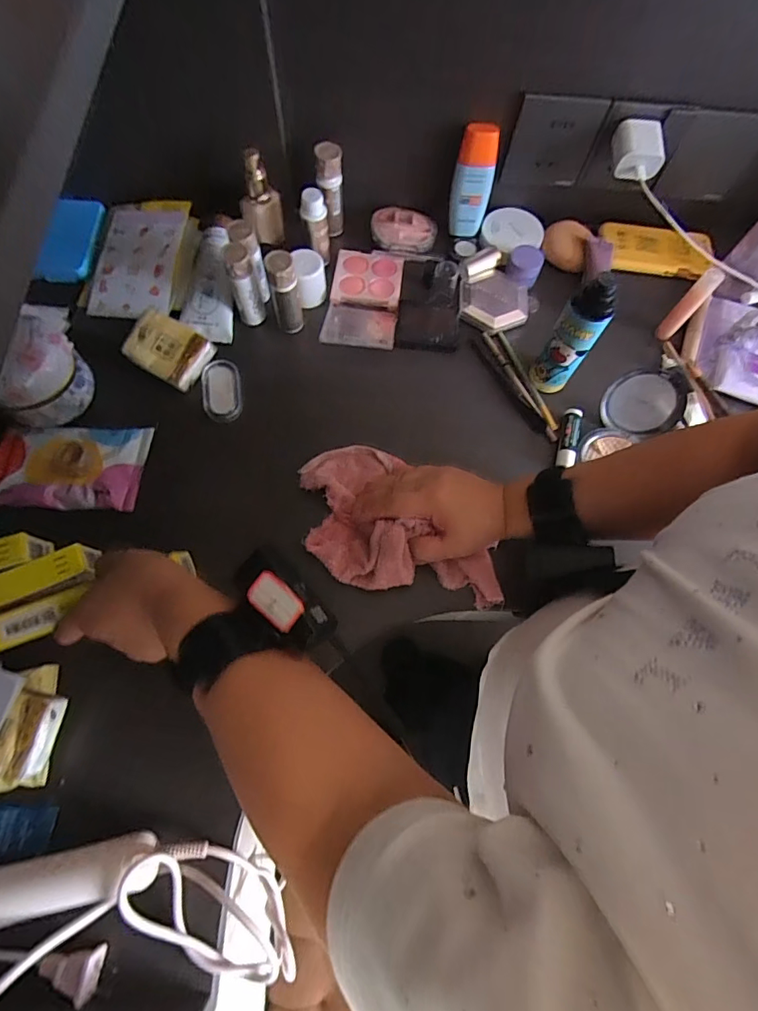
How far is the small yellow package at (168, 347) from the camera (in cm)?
48.5
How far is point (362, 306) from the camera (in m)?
0.504
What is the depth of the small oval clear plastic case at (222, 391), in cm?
48.7
